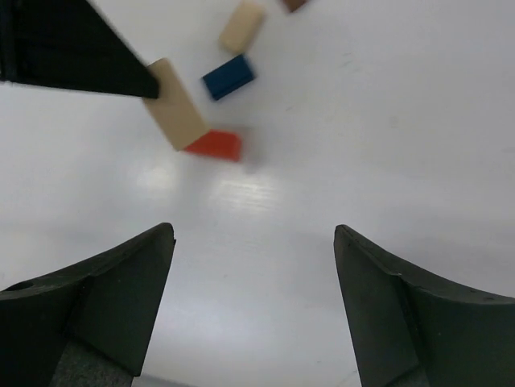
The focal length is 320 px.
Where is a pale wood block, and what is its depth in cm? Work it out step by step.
Position in the image: (174, 112)
Edges: (152, 115), (188, 94)
Span in the image = √((188 - 152)² + (115 - 94)²) = 42 px
True span ≈ 2.9 cm
Distance from the camera = focal length × true span / span in the image = 320 × 2.9 / 42 = 22.1 cm
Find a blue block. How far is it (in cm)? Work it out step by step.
Position in the image: (233, 74)
Edges: (207, 89), (248, 66)
Span in the image = √((248 - 207)² + (89 - 66)²) = 47 px
True span ≈ 5.6 cm
Distance from the camera = focal length × true span / span in the image = 320 × 5.6 / 47 = 38.1 cm
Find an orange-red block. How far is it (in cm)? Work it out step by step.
Position in the image: (219, 144)
Edges: (211, 156), (216, 130)
Span in the image = √((216 - 211)² + (156 - 130)²) = 26 px
True span ≈ 2.9 cm
Distance from the camera = focal length × true span / span in the image = 320 × 2.9 / 26 = 35.7 cm
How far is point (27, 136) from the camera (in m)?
0.425
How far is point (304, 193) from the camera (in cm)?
36.3
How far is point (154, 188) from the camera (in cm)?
39.2
